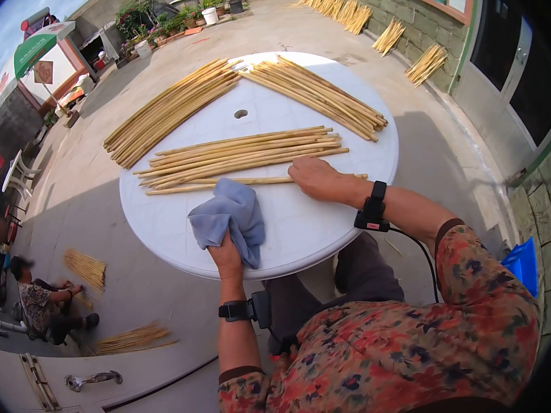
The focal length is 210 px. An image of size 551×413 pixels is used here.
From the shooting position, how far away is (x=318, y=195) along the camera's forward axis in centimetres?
39.2

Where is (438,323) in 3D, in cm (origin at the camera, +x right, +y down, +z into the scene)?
(18.4, 12.7, 15.4)

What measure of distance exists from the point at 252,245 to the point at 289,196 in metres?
0.134

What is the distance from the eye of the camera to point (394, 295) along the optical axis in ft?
1.551

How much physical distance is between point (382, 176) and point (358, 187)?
14.4 centimetres

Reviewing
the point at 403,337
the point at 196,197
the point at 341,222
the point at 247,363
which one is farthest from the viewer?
the point at 196,197

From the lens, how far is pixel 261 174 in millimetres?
486

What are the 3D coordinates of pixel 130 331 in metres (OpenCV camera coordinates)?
(-0.942, 0.849, 0.979)

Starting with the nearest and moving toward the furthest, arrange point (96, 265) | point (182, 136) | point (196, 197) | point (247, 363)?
point (247, 363)
point (196, 197)
point (182, 136)
point (96, 265)

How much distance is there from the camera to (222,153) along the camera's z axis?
0.501 metres

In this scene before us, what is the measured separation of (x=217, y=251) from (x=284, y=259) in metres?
0.132

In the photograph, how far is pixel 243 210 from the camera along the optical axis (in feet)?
1.283

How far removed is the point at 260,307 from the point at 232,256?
106 mm

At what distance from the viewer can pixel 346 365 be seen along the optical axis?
18.8 centimetres

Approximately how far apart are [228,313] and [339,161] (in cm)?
39.4

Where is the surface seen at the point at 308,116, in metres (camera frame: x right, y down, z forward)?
(0.093, -0.244, 0.540)

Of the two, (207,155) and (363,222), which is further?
(207,155)

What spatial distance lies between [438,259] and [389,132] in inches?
15.28

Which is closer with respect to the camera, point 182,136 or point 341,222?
point 341,222

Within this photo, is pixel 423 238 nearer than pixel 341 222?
Yes

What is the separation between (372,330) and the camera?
0.735 feet

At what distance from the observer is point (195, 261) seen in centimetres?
43.4

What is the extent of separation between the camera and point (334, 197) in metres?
0.374
